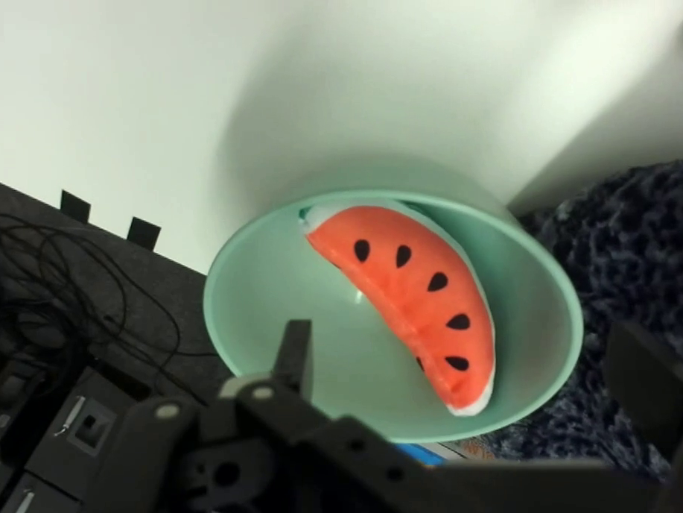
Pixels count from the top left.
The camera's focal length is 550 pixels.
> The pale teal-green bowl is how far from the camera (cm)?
25.4
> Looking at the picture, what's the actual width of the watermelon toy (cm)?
5.1
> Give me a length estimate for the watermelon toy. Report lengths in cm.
11.0
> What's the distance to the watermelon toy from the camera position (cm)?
26.4
